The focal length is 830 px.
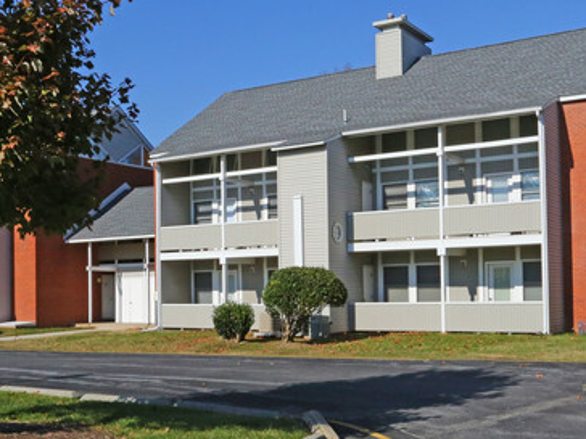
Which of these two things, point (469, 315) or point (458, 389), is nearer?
point (458, 389)

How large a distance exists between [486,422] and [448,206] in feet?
53.0

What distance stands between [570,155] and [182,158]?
14038 mm

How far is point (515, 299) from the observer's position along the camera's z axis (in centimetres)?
2635

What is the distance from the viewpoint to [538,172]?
2604 centimetres

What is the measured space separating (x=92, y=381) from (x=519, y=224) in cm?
1432

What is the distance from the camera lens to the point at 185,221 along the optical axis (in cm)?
3363

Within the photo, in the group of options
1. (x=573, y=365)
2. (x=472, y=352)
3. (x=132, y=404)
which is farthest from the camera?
(x=472, y=352)

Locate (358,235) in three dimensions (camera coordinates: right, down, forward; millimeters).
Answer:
(2183, 541, 27769)

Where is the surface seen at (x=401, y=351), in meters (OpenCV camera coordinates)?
(2.88, 3.50, 21.97)

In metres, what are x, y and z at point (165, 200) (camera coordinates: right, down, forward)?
(-5.10, -0.77, 32.84)

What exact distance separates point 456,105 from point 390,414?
56.3 feet

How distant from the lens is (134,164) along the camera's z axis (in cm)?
4266

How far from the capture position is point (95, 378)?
53.2 ft

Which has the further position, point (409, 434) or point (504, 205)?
point (504, 205)

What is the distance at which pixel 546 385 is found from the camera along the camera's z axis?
13.9m

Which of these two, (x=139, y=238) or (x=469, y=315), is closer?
(x=469, y=315)

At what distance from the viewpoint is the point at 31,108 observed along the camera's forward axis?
7.28m

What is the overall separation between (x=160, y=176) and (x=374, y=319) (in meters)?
10.8

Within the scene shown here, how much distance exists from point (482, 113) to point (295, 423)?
679 inches

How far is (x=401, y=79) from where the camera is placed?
103ft

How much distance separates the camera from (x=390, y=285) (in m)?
28.8

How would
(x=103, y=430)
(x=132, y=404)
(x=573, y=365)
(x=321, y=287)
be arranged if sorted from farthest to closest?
(x=321, y=287) > (x=573, y=365) > (x=132, y=404) > (x=103, y=430)
